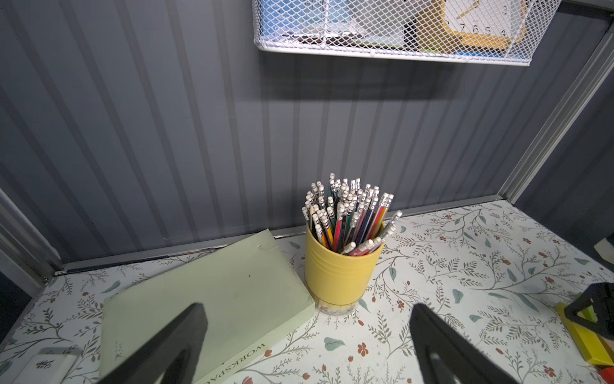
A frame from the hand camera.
The spot at pixel [239, 284] is at a depth of 35 cm.
The spot at pixel [431, 129] lies at roughly 50 cm from the camera.
By my estimate, the spot at pixel [169, 79] is 32 cm from the camera.
Along the camera's viewing axis, the spot at pixel [345, 326] is 35 cm out.
